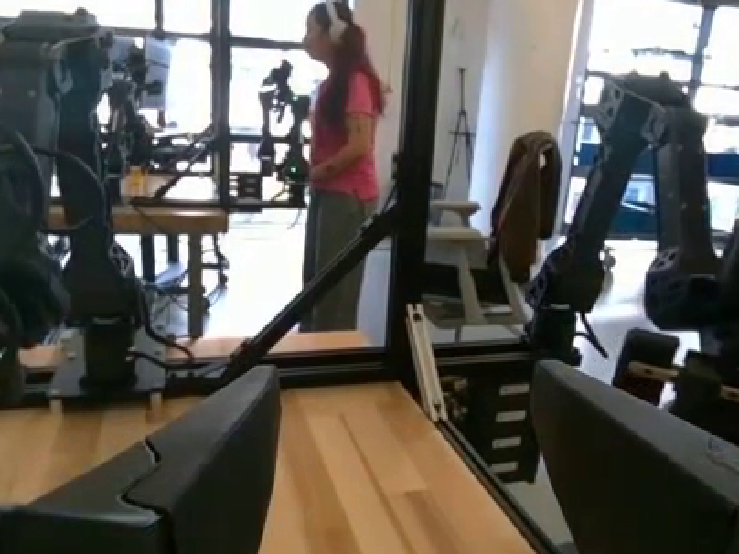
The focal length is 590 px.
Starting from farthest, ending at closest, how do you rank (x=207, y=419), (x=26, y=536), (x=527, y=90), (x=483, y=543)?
(x=527, y=90) → (x=483, y=543) → (x=207, y=419) → (x=26, y=536)

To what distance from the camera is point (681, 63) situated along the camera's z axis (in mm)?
4730

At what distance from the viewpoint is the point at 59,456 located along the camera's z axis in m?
0.570

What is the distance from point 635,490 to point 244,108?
3177 mm

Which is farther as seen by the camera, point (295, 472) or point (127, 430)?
point (127, 430)

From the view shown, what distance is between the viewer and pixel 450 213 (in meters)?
2.658

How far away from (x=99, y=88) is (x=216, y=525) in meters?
0.542

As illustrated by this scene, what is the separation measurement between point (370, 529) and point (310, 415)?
0.203 metres

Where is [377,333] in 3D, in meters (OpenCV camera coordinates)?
(0.011, 0.086, 0.897)

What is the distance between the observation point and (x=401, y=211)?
0.737 meters

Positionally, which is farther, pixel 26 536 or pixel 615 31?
pixel 615 31

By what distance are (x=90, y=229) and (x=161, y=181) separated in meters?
1.851

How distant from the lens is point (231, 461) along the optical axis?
0.246 feet

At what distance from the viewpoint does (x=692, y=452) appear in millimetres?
70

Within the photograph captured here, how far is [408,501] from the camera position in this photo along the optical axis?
54.3cm

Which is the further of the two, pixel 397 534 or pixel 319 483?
pixel 319 483

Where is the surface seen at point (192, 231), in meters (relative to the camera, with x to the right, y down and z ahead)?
(-0.593, -0.153, 1.969)

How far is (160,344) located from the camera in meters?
0.761

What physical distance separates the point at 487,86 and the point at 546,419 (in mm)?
4484

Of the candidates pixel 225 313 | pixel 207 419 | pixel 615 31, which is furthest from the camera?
pixel 615 31

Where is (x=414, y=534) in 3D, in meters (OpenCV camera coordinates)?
(0.038, 0.220, 0.502)

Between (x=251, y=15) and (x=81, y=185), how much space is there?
3.314m

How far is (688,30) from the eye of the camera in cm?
469.6
